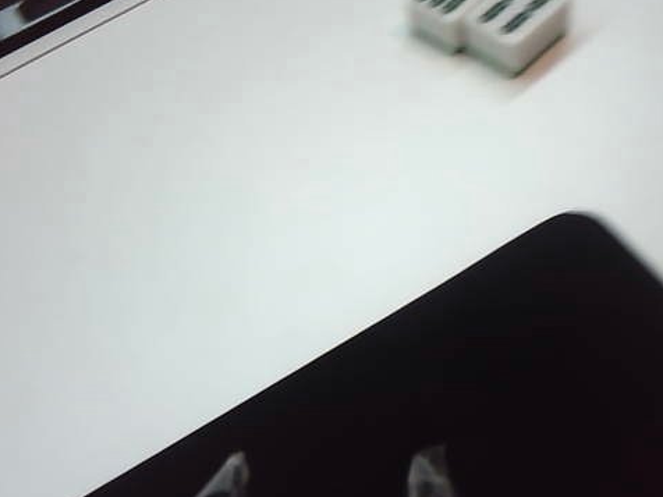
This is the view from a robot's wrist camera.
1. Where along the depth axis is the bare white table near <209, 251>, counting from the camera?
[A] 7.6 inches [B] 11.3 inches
[B] 11.3 inches
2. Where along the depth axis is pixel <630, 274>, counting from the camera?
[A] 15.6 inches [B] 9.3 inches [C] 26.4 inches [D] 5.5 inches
[B] 9.3 inches
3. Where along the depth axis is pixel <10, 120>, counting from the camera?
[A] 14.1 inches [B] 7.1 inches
[A] 14.1 inches
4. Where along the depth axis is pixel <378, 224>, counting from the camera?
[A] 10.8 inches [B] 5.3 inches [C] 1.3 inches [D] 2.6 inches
[A] 10.8 inches
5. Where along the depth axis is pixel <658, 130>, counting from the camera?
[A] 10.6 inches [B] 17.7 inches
[A] 10.6 inches
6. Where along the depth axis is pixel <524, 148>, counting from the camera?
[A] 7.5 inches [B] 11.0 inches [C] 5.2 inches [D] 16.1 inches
[B] 11.0 inches
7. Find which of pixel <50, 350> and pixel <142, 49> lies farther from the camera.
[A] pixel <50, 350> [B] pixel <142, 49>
[B] pixel <142, 49>
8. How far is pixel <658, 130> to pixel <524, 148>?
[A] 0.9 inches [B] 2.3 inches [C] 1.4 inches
[B] 2.3 inches
